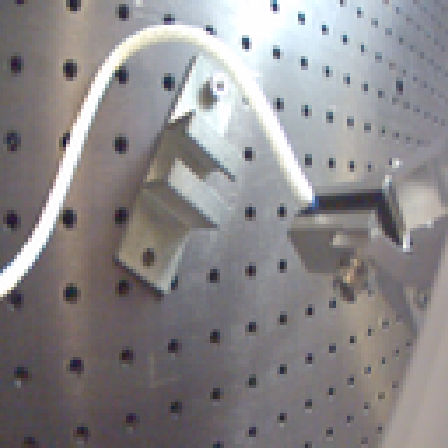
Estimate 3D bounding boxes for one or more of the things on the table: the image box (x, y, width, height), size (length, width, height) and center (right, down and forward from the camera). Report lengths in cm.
- metal bracket: [119, 56, 119, 238], [8.7, 2.9, 2.8], [-1.5, -2.0, 16.6] cm

